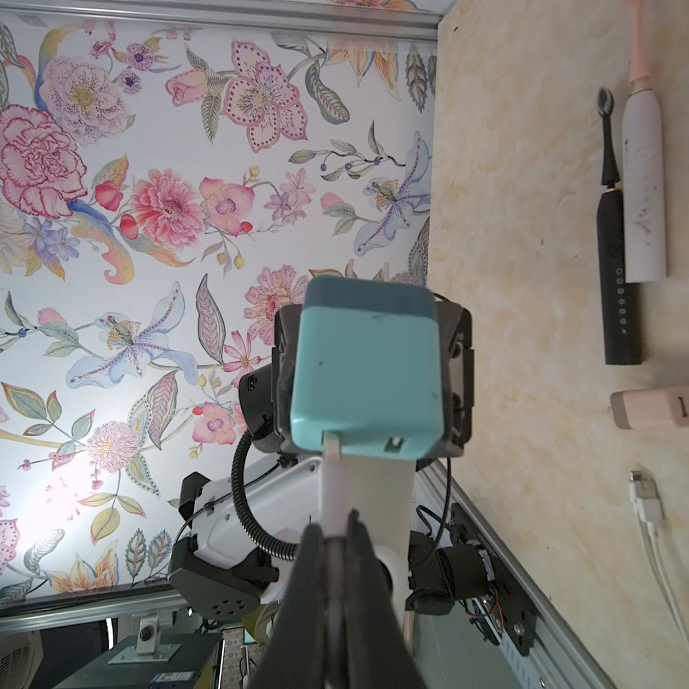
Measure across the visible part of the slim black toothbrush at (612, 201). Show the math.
Physical span ≈ 21.7 cm
Endpoints: (604, 87), (624, 365)
Span in pixels = sqrt((624 - 604)^2 + (365 - 87)^2) = 279 px
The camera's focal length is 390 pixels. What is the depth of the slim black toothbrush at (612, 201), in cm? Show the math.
Depth = focal length * physical span / span in pixels = 390 * 21.7 / 279 = 30.3 cm
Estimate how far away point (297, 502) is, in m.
0.309
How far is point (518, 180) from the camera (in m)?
0.454
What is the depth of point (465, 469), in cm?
61.6
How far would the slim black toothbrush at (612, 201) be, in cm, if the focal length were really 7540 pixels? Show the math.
Depth = focal length * physical span / span in pixels = 7540 * 21.7 / 279 = 586.4 cm
